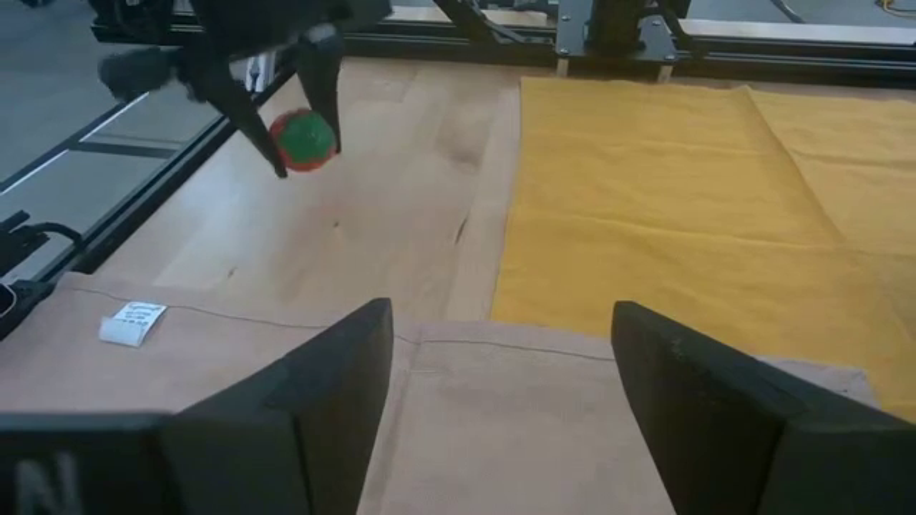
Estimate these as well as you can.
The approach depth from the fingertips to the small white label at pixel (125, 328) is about 5.2 in.
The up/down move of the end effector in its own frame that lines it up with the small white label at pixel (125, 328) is 2.9 in down.
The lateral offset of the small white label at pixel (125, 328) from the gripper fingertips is 7.8 in left.
